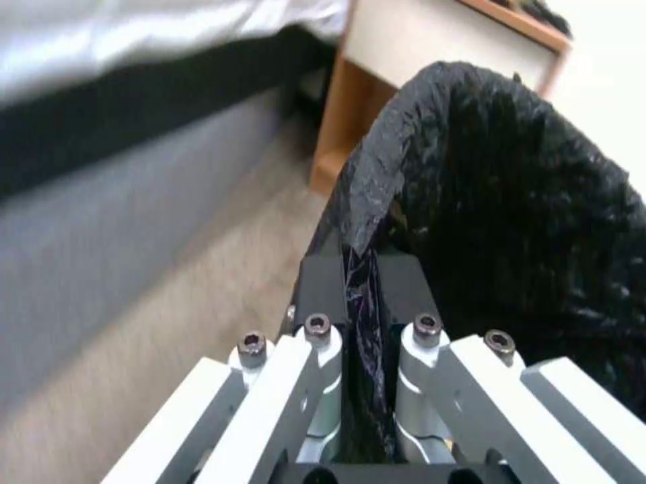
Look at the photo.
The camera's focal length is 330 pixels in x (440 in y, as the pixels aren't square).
Q: Is the separation between the surface at (64, 87) and the camera under 0.14 m?
A: no
Q: does the surface at (430, 123) sit further than 0.36 m away from the lens
A: no
Q: Which of the two, the surface at (249, 419) or the surface at (81, 81), is further from the camera?
A: The surface at (81, 81), it's more distant.
Q: Any idea how far the surface at (619, 93) is from the surface at (81, 81)? No need to be exact.
A: Just about 1.07 m.
